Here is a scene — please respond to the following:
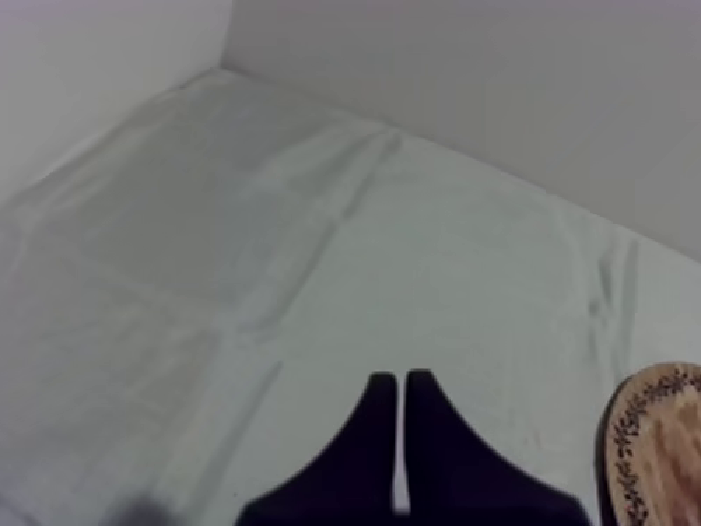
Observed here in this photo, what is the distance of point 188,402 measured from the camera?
1.017 ft

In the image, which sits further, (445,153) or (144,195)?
(445,153)

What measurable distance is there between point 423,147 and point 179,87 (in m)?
0.311

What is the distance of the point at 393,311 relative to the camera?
1.330ft

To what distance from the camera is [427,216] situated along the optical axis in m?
0.515

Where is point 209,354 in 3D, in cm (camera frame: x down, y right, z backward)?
(5.9, -9.2, -34.1)

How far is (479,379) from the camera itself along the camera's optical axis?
0.368 meters

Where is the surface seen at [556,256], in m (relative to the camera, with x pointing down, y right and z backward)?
(-0.006, 0.203, -0.510)

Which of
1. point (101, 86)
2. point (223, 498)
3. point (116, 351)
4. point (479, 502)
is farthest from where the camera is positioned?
point (101, 86)

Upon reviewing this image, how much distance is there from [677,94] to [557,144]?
0.159 meters

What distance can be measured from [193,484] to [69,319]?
6.04 inches

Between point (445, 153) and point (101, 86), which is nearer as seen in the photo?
point (101, 86)

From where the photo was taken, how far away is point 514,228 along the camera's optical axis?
1.753 feet

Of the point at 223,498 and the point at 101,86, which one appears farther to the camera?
the point at 101,86

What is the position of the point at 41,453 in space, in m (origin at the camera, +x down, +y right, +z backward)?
(0.108, -0.179, -0.259)

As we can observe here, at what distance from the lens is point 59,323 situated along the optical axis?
1.093 feet

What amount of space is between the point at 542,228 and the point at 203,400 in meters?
0.393

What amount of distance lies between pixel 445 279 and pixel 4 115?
41.1 cm

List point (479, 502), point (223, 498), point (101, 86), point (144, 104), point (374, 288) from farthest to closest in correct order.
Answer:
point (144, 104)
point (101, 86)
point (374, 288)
point (223, 498)
point (479, 502)

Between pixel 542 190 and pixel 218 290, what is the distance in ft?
1.344

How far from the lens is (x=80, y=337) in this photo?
32.9cm

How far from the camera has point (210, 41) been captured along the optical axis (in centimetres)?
65.4

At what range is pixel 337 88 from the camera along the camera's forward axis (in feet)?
2.140
